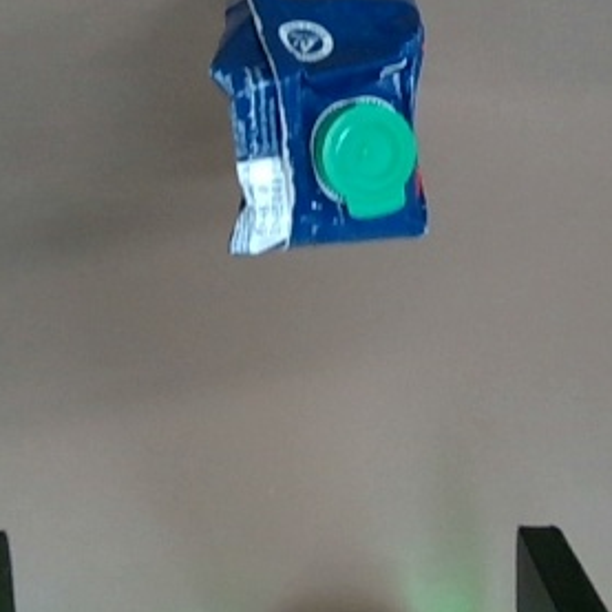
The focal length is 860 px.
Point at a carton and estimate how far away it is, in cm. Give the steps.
Location: (330, 127)
Endpoints: (231, 100), (415, 82)
Apparent size = sqrt((415 - 231)**2 + (100 - 82)**2) = 185 px
Actual size ~ 6.0 cm
Distance = focal length * actual size / apparent size = 860 * 6.0 / 185 = 27.9 cm
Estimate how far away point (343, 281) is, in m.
0.516
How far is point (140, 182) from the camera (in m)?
0.485
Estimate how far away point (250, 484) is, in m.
0.587
